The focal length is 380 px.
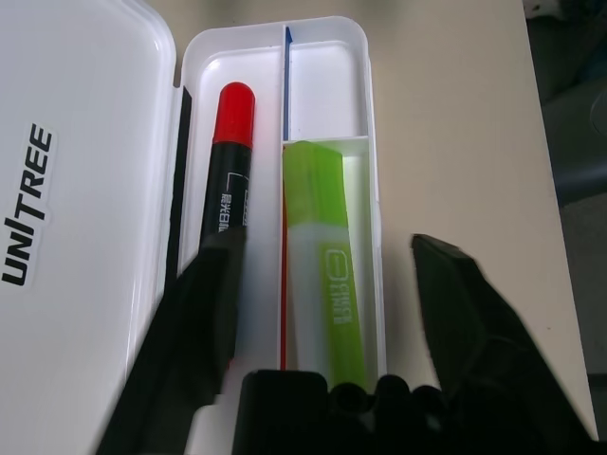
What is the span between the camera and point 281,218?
6.12 inches

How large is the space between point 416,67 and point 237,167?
0.311 ft

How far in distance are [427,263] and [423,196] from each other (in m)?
0.055

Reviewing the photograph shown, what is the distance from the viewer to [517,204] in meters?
0.151

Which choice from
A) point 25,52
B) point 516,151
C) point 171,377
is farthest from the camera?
point 516,151

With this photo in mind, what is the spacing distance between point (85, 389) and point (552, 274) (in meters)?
0.175

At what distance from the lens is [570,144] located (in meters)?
0.309

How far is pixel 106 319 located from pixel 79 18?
0.378 feet

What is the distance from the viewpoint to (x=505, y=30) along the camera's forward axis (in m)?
0.170

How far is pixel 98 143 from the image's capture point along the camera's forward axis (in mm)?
144

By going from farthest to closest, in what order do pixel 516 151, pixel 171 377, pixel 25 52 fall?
pixel 516 151
pixel 25 52
pixel 171 377

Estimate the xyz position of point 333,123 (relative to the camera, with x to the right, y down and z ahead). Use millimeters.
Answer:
(13, -48, 169)

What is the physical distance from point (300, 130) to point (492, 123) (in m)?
0.084

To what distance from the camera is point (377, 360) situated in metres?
0.141

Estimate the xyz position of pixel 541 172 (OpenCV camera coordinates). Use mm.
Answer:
(97, -24, 152)

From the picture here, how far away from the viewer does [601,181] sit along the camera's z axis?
30.4cm

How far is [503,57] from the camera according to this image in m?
0.167

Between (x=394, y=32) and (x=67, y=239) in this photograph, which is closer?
(x=67, y=239)

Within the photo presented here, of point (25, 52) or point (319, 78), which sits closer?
point (25, 52)

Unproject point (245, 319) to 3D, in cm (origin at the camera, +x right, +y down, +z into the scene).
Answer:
(-2.4, 3.7, 15.1)

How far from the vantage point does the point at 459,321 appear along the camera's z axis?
88 millimetres

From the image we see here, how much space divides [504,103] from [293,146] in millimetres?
94

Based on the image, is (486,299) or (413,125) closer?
(486,299)
